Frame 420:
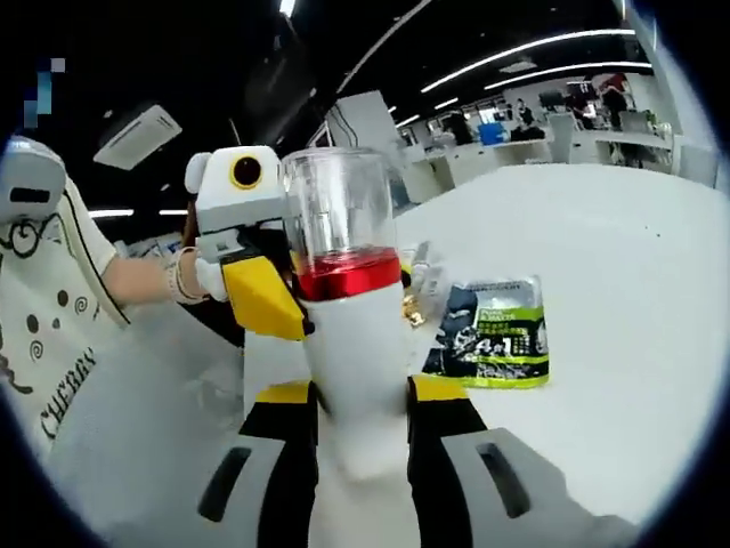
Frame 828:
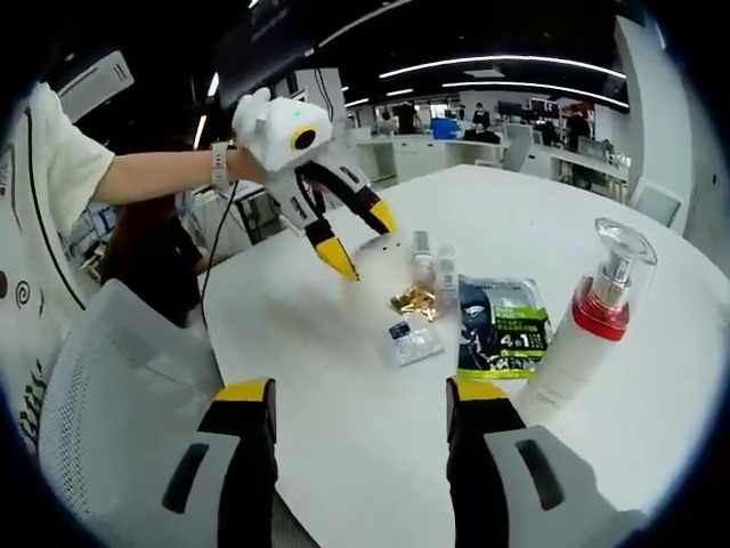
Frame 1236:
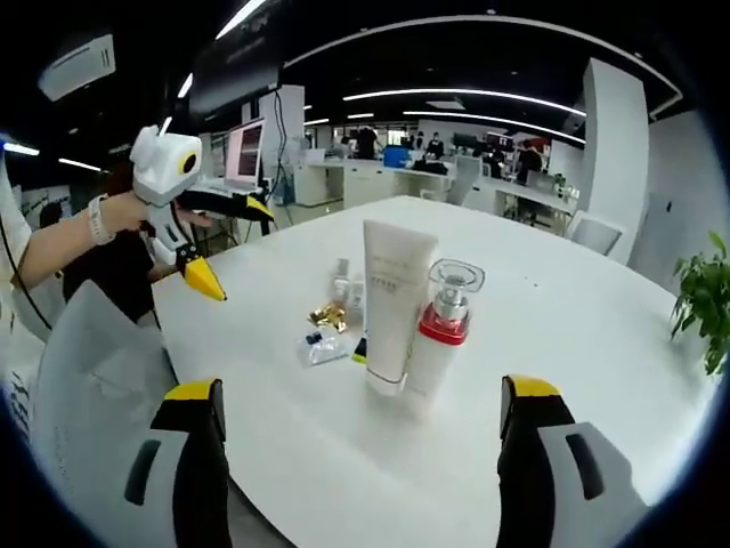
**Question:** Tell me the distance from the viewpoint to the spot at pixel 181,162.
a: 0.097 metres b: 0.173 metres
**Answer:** b

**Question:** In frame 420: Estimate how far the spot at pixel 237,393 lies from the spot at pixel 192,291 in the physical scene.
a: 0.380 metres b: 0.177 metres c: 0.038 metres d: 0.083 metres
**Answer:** b

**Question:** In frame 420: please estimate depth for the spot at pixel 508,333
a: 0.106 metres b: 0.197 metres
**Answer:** b

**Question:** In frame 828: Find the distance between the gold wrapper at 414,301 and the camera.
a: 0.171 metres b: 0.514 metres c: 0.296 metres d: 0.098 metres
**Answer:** c

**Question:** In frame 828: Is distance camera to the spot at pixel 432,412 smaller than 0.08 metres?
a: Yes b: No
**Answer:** b

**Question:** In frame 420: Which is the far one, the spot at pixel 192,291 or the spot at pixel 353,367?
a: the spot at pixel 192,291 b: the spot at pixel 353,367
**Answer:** a

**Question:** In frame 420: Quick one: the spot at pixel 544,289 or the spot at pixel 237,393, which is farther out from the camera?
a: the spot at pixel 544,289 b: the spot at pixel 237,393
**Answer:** b

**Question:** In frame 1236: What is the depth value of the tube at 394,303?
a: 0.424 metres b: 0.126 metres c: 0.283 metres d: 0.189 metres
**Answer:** d

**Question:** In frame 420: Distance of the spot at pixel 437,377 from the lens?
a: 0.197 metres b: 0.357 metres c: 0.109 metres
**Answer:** a

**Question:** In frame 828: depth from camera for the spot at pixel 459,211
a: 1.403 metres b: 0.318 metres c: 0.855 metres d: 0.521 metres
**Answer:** d

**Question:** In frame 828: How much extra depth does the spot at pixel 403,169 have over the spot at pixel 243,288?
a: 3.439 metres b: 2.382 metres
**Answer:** b

